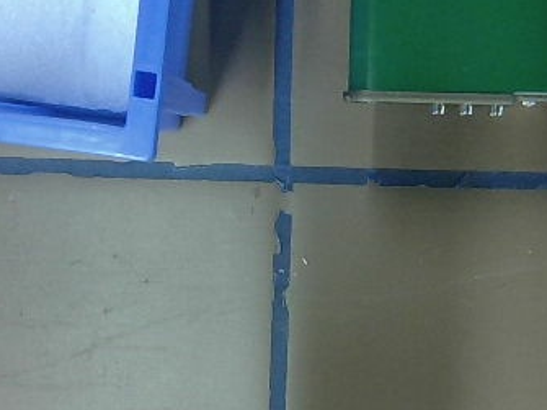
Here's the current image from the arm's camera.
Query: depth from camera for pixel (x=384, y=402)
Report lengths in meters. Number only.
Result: 0.450
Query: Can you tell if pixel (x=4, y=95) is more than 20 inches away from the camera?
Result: no
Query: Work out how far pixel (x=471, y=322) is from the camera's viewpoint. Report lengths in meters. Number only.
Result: 0.445
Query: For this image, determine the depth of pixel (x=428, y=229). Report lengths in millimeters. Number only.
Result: 441
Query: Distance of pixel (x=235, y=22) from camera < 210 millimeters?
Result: no
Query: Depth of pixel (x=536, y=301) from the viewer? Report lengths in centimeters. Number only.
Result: 44.2
